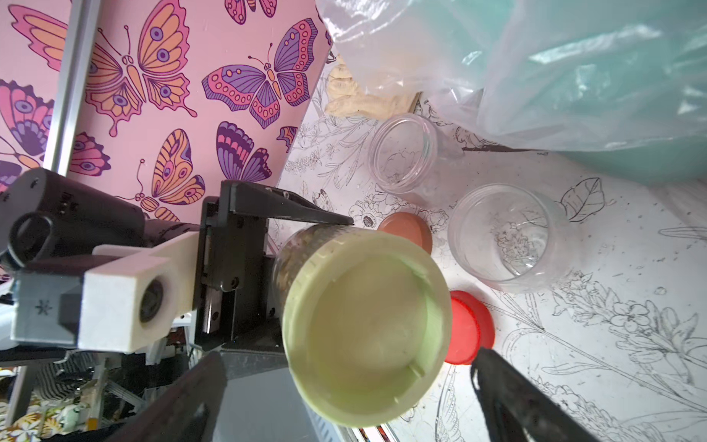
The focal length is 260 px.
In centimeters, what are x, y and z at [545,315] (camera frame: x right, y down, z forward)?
(18.1, 8.3, 24.7)

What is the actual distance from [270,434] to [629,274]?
60.2 cm

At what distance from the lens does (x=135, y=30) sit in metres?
0.46

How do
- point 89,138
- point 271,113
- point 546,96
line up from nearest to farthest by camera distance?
point 546,96, point 89,138, point 271,113

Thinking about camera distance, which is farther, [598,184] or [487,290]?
[487,290]

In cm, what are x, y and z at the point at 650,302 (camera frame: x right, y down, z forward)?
(23.0, 5.9, 20.5)

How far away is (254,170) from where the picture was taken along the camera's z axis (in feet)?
2.28

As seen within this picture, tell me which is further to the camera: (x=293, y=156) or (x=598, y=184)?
(x=293, y=156)

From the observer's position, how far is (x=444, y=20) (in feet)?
0.35

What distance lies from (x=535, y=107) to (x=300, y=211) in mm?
131

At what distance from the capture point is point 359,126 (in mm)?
478

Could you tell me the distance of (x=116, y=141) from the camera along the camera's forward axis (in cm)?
50.8

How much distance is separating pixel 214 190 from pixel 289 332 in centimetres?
65.8

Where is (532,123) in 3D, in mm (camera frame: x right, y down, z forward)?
(79, -40, 116)

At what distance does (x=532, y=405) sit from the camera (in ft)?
0.23

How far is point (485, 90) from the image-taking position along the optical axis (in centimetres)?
12.3

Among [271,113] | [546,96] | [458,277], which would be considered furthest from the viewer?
[271,113]

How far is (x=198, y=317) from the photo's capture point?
0.577 feet

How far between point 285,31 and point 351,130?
0.31 m

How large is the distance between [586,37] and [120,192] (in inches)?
29.36

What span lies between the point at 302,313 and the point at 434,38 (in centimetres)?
12.5

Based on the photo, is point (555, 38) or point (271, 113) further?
point (271, 113)

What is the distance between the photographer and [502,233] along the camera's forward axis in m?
0.28
